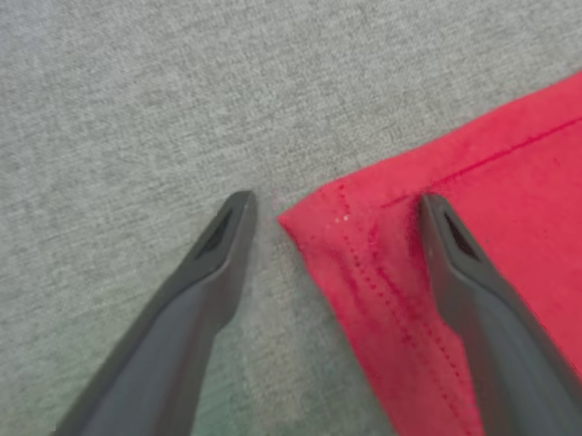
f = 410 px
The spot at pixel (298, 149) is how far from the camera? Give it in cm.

10 centimetres.

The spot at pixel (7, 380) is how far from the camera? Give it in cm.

10 centimetres.

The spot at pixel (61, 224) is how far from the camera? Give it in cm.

10 centimetres.

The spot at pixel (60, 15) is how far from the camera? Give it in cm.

11 centimetres.

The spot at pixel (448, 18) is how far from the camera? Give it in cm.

11 centimetres.

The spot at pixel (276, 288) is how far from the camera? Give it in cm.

10 centimetres.

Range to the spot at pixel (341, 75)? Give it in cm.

10 centimetres.

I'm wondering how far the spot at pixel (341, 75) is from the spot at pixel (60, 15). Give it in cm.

8 centimetres.

